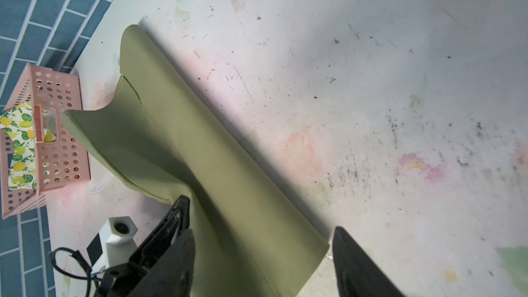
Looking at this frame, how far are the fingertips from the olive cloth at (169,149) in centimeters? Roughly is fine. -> approximately 23 cm
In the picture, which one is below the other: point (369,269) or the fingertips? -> point (369,269)
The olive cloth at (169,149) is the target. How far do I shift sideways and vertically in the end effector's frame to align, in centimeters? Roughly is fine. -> 12 cm left / 8 cm down
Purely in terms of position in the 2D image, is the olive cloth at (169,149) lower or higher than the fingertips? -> higher
